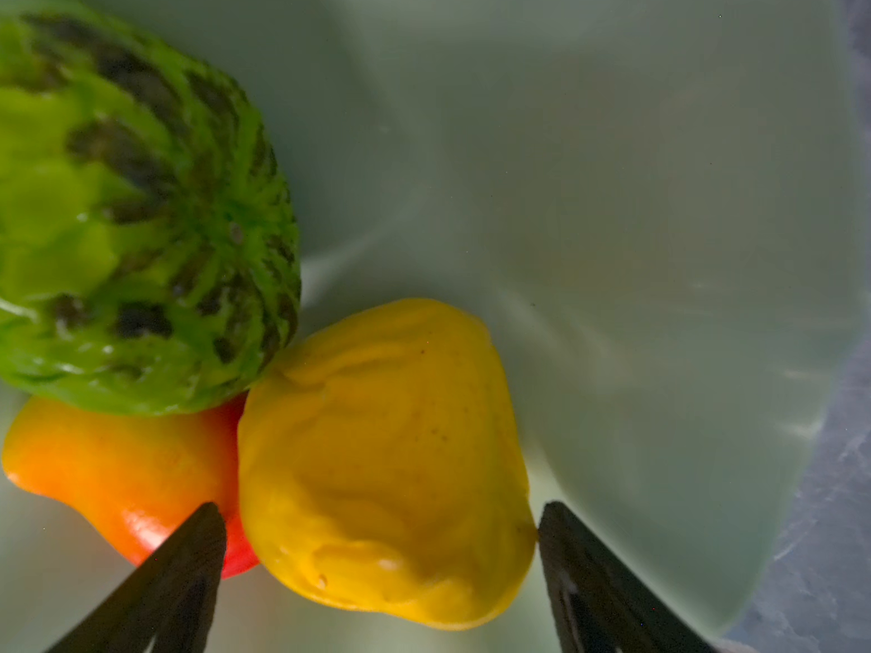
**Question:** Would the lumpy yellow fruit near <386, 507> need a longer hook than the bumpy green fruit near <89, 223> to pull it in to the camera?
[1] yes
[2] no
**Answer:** 1

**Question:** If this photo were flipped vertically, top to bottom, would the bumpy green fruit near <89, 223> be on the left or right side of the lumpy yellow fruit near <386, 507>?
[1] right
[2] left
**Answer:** 2

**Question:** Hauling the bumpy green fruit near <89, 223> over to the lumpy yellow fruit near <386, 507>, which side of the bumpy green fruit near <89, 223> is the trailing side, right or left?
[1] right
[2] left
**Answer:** 2

